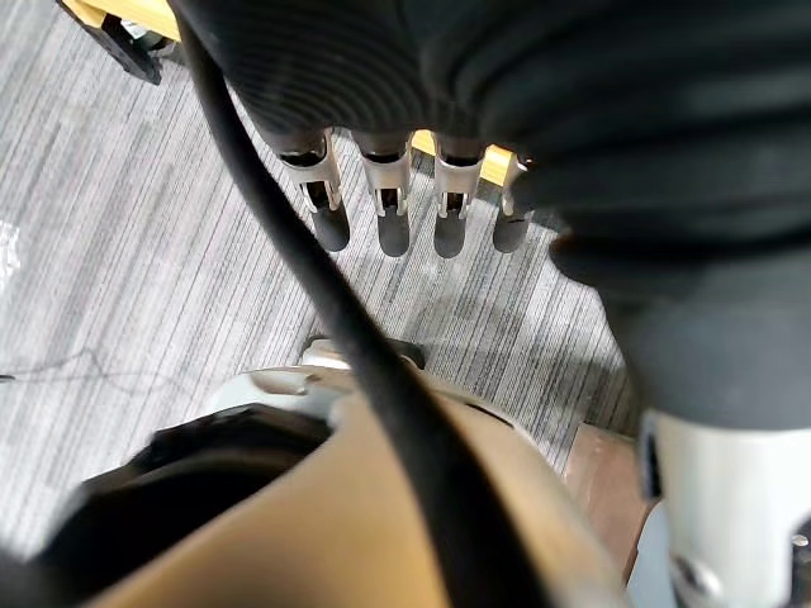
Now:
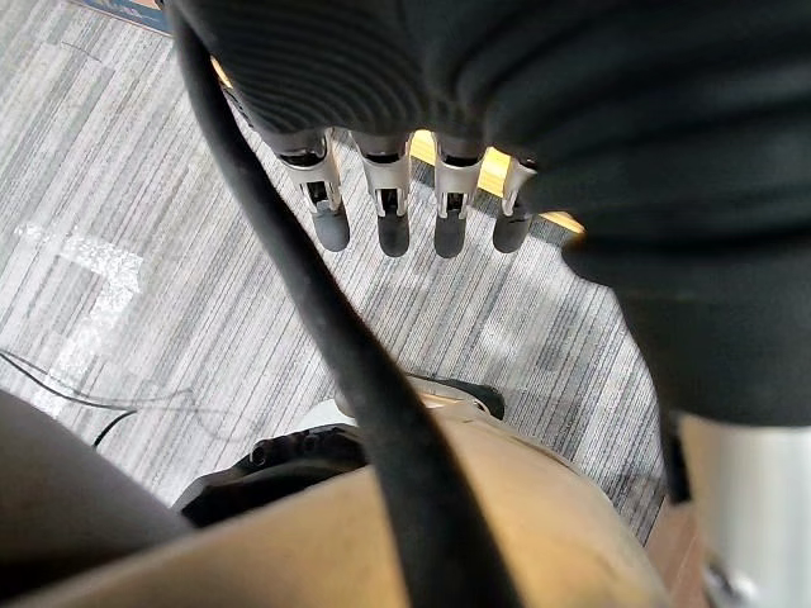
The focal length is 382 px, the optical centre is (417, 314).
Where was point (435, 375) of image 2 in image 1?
hidden
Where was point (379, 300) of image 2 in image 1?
hidden
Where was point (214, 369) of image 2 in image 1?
[114, 345]
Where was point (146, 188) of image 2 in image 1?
[15, 148]
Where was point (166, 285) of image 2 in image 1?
[49, 257]
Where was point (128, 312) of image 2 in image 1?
[10, 290]
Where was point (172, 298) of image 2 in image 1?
[58, 270]
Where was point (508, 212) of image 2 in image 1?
on the gripper
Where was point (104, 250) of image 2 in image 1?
out of view
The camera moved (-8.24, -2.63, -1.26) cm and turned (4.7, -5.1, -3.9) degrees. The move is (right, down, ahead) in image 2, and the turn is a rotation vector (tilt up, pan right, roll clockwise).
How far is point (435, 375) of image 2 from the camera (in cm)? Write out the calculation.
Match in image 1: hidden, so can't triangulate
Depth ≈ 63.8 cm
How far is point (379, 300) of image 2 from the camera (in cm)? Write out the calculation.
Match in image 1: hidden, so can't triangulate
Depth ≈ 65.3 cm
